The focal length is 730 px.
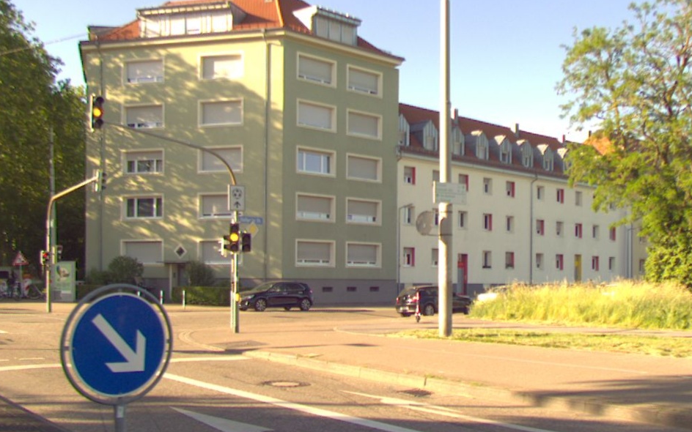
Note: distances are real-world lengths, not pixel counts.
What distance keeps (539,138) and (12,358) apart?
63.4 metres

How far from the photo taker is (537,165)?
61870 millimetres

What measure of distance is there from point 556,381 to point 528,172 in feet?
177

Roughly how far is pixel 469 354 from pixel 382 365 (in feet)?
4.82

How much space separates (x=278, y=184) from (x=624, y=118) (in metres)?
20.8

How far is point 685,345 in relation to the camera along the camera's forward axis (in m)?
12.2

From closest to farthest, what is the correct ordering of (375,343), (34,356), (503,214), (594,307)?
1. (34,356)
2. (375,343)
3. (594,307)
4. (503,214)

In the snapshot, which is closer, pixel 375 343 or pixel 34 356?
pixel 34 356

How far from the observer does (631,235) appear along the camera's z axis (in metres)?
70.9

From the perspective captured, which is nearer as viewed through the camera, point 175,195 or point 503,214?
point 175,195

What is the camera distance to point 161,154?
162 feet

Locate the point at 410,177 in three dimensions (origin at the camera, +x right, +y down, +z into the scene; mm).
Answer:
(4734, -2709, 53336)

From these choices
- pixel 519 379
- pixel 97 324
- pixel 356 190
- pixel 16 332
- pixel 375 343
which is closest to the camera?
pixel 519 379

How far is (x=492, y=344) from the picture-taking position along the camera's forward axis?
517 inches

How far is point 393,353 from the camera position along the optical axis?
485 inches

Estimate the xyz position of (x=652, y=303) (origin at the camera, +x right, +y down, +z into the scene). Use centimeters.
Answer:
(1035, 287, 2409)

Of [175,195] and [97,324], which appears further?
[175,195]

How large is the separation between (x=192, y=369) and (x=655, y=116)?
27.4 metres

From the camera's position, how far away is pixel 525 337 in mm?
14114

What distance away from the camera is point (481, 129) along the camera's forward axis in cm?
5989

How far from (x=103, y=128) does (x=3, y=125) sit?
799 centimetres

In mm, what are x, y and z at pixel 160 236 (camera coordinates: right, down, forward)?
(-12117, 1352, 48667)

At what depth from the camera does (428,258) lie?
5415cm
